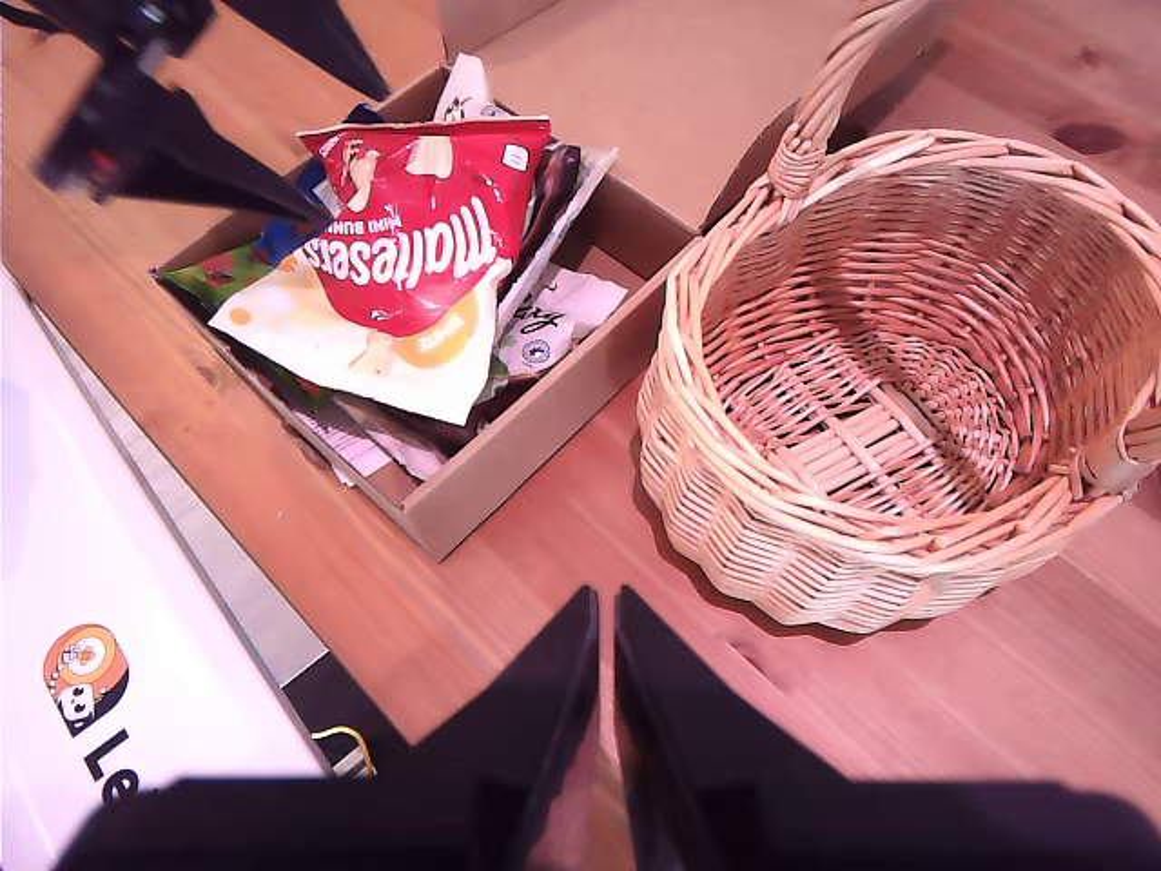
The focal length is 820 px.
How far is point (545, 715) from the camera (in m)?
0.09
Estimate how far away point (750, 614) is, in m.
0.38
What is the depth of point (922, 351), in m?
0.43
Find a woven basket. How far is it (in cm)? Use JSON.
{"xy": [900, 391], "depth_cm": 42.1}
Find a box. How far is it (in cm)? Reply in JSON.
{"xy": [686, 80], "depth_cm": 46.1}
